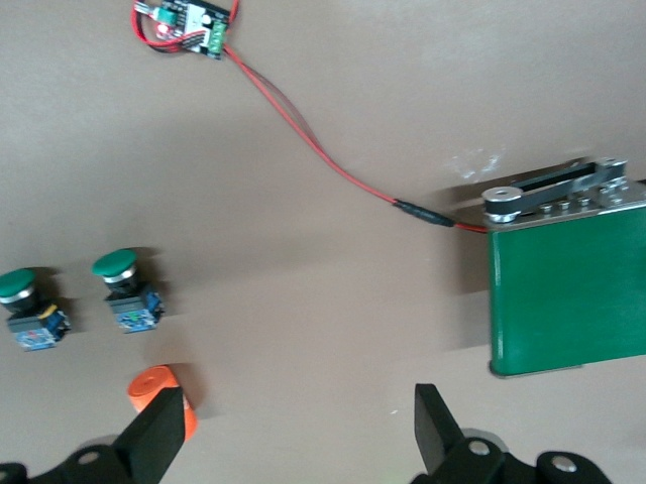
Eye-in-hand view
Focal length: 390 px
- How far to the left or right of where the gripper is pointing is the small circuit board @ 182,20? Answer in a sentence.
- In the left-right direction, the small circuit board @ 182,20 is displaced from the claw by 9.6 cm left.
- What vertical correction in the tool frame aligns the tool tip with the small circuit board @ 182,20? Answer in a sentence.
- For the arm to point straight at the small circuit board @ 182,20, its up/down shift in the gripper's own frame is 21.7 cm up.
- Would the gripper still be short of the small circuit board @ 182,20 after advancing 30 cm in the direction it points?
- No.
